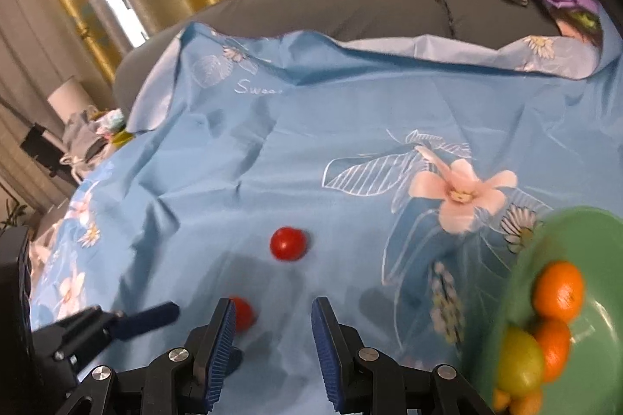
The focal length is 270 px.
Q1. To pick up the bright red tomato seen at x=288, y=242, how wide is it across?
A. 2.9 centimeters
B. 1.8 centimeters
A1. A. 2.9 centimeters

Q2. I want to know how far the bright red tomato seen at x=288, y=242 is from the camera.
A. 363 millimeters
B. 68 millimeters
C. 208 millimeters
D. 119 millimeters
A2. C. 208 millimeters

